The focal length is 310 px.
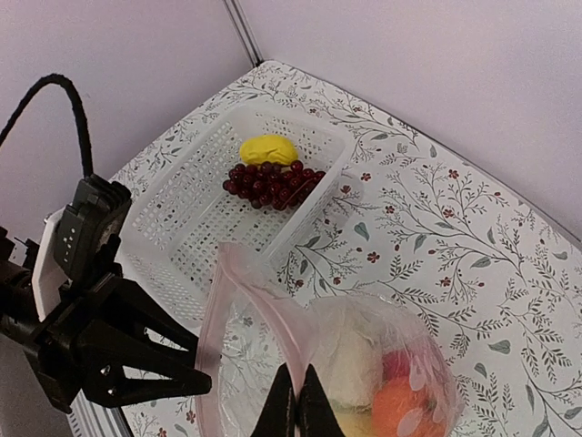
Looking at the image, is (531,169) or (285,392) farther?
(531,169)

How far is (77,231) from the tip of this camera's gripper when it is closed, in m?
0.113

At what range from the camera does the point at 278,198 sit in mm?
460

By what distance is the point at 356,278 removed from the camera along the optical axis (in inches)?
16.26

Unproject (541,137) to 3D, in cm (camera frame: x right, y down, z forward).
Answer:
(33.6, -10.6, 31.5)

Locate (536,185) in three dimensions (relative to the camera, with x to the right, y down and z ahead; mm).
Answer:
(372, -48, 368)

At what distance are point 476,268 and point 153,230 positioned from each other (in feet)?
1.663

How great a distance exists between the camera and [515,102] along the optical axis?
0.319 m

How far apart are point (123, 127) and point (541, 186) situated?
3.016 ft

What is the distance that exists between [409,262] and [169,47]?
0.737 metres

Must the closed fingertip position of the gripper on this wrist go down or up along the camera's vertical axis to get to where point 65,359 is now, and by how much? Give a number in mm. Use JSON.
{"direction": "down", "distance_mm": 25}

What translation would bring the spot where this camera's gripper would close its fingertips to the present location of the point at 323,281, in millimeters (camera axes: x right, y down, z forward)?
(42, 38, 331)

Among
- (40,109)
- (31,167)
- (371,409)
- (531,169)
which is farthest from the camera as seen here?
(31,167)

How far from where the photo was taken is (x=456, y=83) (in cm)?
38.5

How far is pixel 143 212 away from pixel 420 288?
43.7 cm

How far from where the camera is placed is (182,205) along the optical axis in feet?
1.738

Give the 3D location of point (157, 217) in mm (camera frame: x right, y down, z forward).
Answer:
(-230, 1, 497)

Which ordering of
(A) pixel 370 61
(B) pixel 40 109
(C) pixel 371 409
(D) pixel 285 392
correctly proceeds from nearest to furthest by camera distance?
(D) pixel 285 392
(C) pixel 371 409
(A) pixel 370 61
(B) pixel 40 109

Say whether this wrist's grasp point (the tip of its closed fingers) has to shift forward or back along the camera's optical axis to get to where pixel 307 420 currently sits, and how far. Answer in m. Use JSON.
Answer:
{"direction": "back", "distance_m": 0.032}

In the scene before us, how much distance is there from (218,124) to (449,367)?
0.514 m

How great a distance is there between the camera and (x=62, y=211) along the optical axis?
0.122 m

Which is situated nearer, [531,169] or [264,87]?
[531,169]

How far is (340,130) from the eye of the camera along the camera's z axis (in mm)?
417

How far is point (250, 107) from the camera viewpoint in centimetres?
52.1

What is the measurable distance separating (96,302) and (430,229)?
0.411m

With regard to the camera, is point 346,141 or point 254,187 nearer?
point 346,141

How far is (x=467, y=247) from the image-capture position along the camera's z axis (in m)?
0.385
